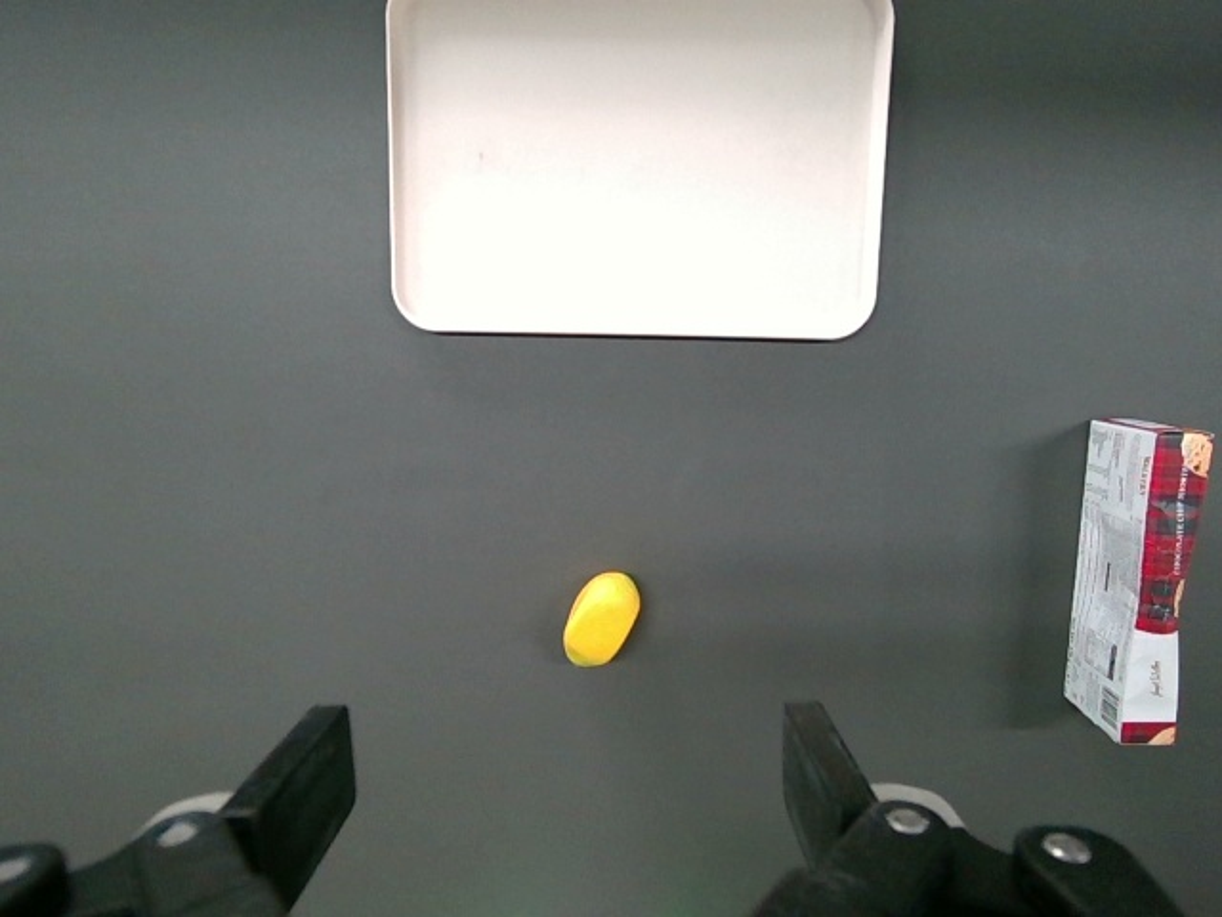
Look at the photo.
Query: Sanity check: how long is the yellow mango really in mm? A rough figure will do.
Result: 84 millimetres
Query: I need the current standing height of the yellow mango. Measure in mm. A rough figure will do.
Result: 43 millimetres
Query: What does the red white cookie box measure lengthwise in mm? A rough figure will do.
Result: 236 millimetres
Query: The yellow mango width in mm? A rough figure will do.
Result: 49 millimetres
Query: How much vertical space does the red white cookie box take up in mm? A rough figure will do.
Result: 89 millimetres
